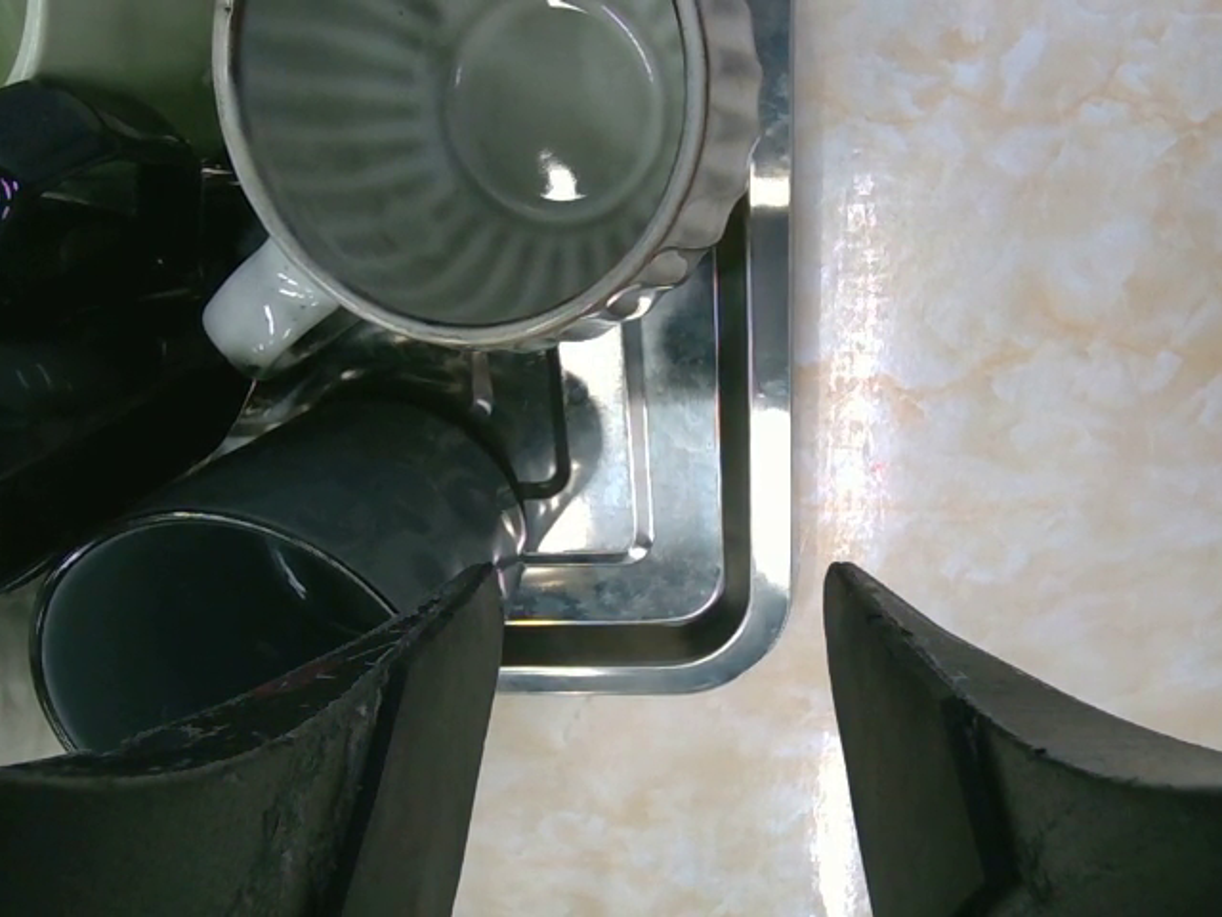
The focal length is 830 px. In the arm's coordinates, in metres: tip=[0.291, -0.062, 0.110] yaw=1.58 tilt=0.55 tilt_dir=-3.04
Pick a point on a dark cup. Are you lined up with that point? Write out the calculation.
Dark cup: at (310, 535)
Going straight down, the gripper lands at: (686, 430)
Error right in the picture: about -0.071 m
Error up in the picture: about 0.001 m
Picture right, in the arm's axes = (cos(yaw), sin(yaw)) = (cos(1.58), sin(1.58)) = (-0.009, 1.000)
Picture up, in the arm's axes = (-sin(yaw), cos(yaw)) = (-1.000, -0.009)
Move = error right * picture right + error up * picture up = -0.071 * (-0.009, 1.000) + 0.001 * (-1.000, -0.009) = (0.000, -0.071) m
Goal = tip + move = (0.291, -0.062) + (0.000, -0.071) = (0.291, -0.133) m
Distance to move = sqrt(0.000^2 + (-0.071)^2) = 0.071 m
Lined up (within 0.02 m)? 0.071 >= 0.02, so no
